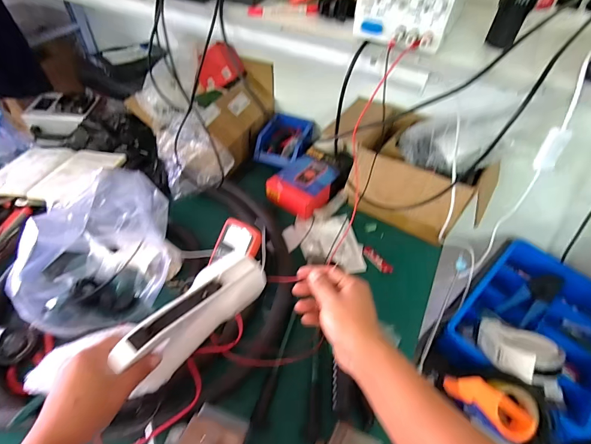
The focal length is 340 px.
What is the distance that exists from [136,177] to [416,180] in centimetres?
59.3

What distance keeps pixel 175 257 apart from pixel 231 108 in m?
0.449

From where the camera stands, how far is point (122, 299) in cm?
66.2

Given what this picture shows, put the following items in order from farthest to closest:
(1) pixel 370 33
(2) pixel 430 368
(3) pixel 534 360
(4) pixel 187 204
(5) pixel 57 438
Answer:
1. (4) pixel 187 204
2. (2) pixel 430 368
3. (3) pixel 534 360
4. (1) pixel 370 33
5. (5) pixel 57 438

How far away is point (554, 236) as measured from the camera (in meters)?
0.932

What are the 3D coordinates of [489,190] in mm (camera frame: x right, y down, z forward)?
(429, -69, 765)

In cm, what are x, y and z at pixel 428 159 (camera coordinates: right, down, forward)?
(28.7, -13.5, 74.4)

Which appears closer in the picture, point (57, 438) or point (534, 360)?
point (57, 438)

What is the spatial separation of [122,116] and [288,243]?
1.958ft

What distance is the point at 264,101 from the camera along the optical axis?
1.020m

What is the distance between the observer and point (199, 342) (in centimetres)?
45.9

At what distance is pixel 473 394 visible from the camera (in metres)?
0.614

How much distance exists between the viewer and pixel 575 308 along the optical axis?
893 mm

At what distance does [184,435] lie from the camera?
16.28 inches

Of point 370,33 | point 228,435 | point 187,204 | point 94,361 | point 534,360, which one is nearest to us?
point 94,361

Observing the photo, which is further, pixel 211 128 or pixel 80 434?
pixel 211 128

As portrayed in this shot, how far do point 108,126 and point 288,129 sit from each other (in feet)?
1.614

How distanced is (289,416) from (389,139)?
61.9 cm

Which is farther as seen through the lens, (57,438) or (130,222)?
(130,222)

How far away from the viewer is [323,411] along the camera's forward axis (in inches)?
21.93

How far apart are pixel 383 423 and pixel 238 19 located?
647mm

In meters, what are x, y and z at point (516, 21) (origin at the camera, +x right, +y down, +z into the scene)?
(0.314, -0.285, 0.500)

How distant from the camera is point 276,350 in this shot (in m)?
0.603
